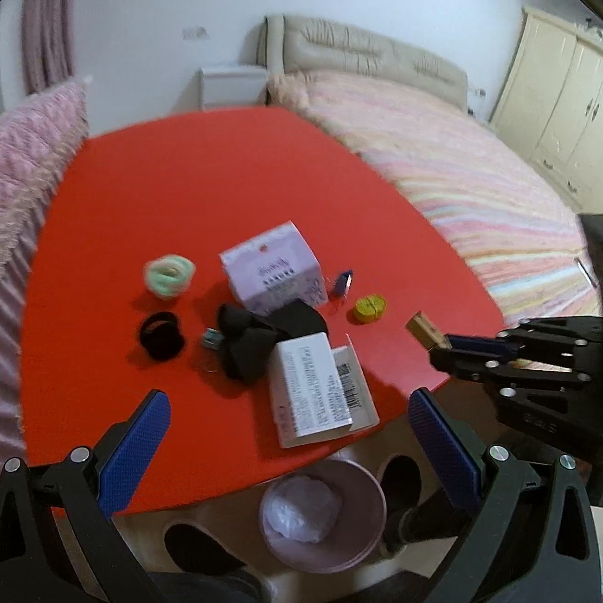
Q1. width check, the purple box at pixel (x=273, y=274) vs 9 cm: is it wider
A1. No

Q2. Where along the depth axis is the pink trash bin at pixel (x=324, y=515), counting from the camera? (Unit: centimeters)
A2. Looks like 50.8 cm.

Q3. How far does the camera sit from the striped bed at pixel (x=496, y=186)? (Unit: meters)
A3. 0.727 m, roughly.

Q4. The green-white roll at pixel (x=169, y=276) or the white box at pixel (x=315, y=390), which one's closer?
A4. That's the white box.

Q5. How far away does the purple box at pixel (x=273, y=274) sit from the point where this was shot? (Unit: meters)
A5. It's 0.209 m away.

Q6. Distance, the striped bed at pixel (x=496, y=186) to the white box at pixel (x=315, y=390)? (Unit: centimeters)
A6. About 102.4 cm.

